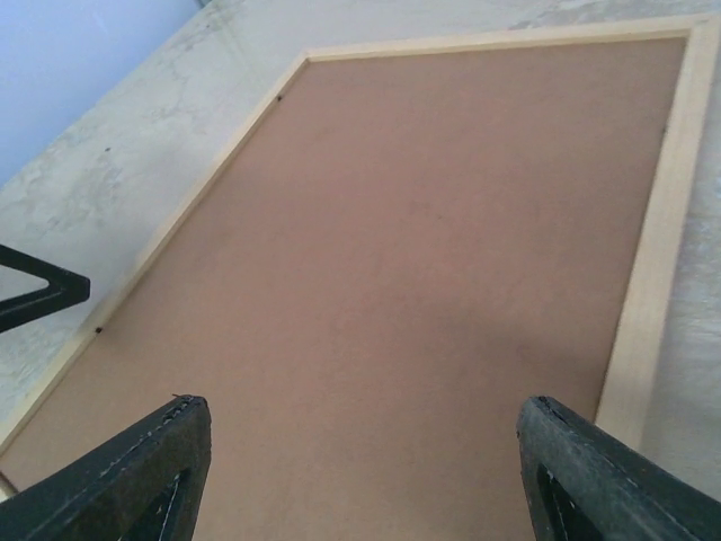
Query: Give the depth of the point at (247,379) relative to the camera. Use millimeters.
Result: 248 millimeters.
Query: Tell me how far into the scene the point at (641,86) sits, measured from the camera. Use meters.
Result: 0.273 meters.
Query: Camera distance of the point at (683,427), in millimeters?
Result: 167 millimeters.
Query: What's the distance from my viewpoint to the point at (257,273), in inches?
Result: 11.6 inches.
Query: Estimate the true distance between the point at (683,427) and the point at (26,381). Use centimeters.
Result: 40.3 centimeters.
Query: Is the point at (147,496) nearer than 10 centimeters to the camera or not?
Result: Yep.
